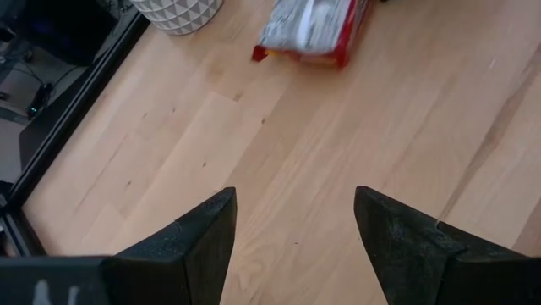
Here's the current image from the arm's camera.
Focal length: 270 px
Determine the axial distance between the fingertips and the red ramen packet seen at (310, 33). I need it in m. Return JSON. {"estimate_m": 0.194}
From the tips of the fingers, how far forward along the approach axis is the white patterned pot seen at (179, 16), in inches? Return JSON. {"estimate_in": 12.4}
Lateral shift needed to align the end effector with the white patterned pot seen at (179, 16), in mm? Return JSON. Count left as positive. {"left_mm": 138}
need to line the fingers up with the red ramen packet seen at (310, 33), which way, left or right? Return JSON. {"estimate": "right"}
